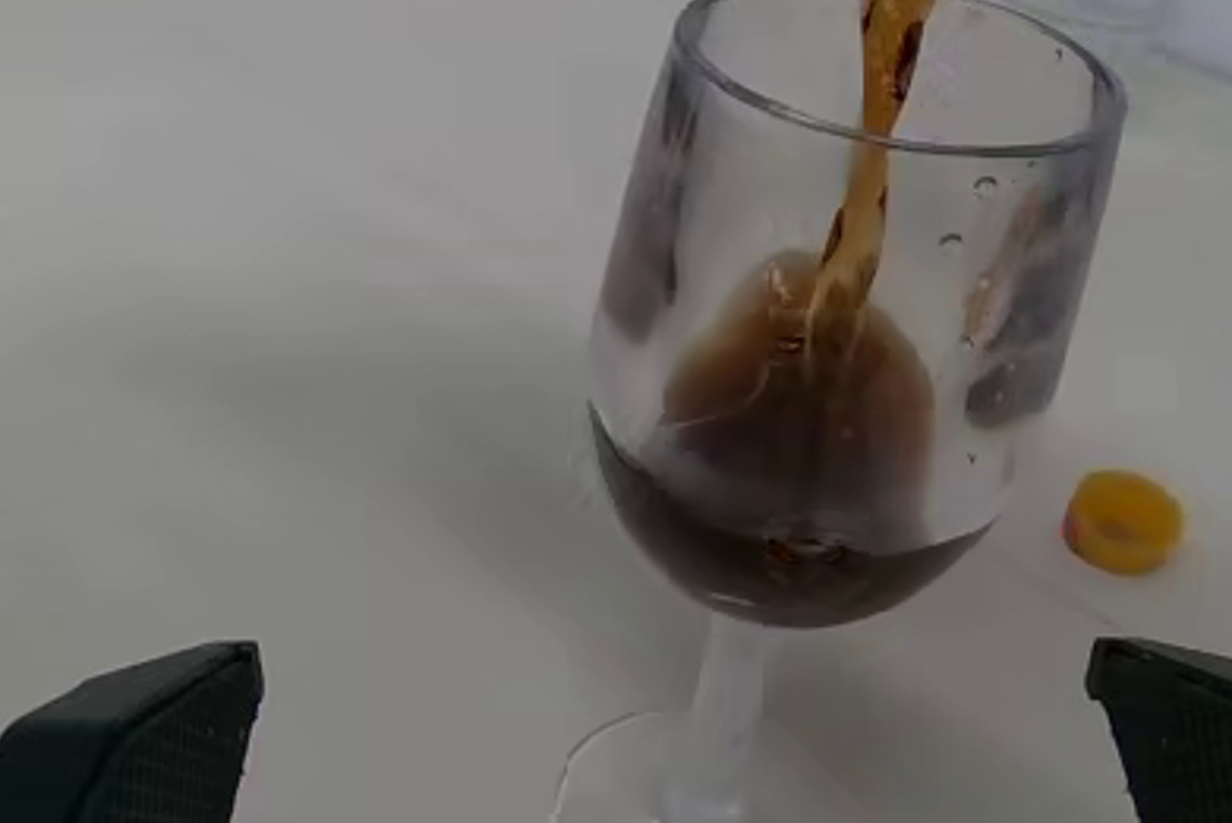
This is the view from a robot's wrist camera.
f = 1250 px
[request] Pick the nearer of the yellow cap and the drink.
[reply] the drink
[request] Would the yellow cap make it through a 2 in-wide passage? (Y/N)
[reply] Y
